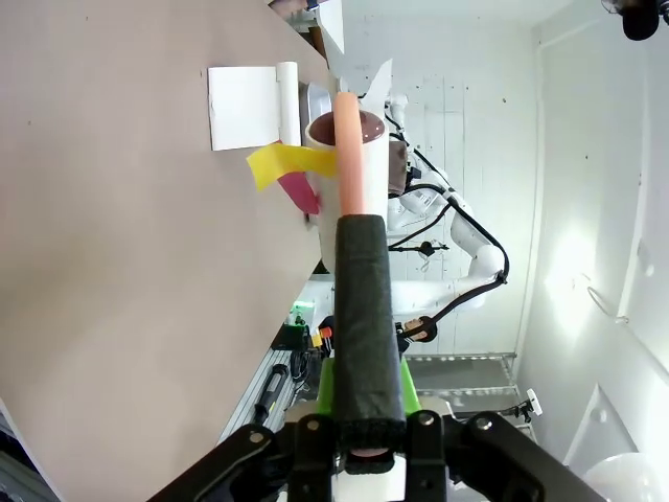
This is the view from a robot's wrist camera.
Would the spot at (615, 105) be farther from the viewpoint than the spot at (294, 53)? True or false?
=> True.
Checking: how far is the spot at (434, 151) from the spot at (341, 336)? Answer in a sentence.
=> I get 3.854 m.
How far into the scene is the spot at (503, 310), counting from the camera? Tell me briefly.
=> Close to 3.973 m.
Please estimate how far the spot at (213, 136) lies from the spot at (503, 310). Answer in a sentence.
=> It's about 4.168 m.
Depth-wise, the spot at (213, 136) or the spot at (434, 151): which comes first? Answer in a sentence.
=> The spot at (213, 136) is closest.
